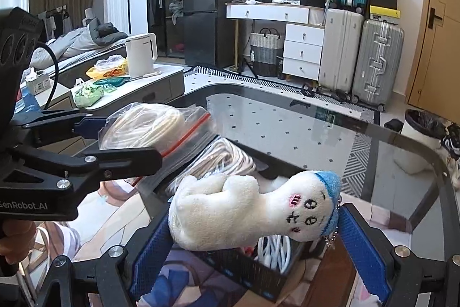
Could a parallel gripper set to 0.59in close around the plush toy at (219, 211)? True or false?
False
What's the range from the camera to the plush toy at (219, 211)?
9.5cm
